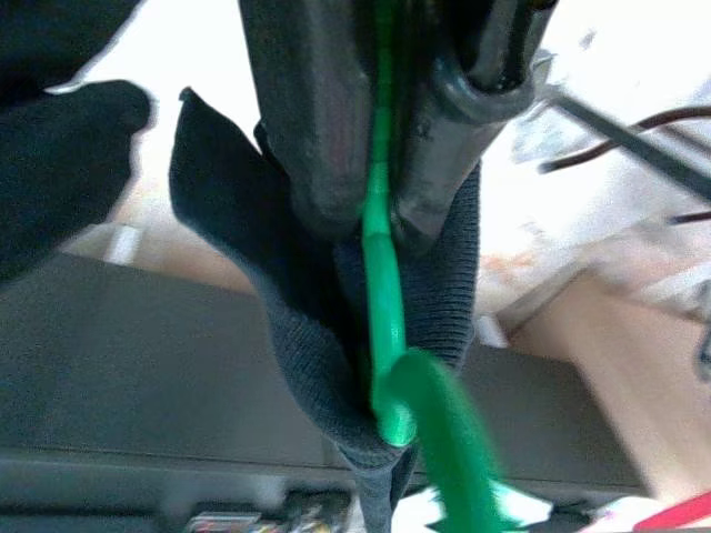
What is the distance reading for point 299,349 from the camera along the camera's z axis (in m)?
0.090

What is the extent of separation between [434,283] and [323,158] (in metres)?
0.040

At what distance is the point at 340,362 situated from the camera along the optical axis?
91mm

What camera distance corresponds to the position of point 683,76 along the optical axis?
0.866m

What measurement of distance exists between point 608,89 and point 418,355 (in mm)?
1016

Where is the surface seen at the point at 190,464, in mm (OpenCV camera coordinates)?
(-209, 235, 555)

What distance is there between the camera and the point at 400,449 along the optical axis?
0.279 feet

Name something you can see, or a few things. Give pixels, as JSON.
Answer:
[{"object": "smooth green plastic hanger", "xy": [389, 334]}]

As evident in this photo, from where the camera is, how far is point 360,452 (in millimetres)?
86

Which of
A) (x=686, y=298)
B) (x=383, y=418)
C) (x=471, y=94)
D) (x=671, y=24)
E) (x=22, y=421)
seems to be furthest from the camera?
(x=686, y=298)

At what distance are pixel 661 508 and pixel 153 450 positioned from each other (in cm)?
108.8

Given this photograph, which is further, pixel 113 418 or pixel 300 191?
pixel 113 418

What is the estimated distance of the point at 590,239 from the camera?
3.746 feet

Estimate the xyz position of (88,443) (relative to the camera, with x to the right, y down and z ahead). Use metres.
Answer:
(-0.319, 0.196, 0.521)

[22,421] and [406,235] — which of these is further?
[22,421]

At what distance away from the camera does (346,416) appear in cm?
8.7

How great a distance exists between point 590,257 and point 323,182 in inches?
50.84

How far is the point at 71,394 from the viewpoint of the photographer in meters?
0.553
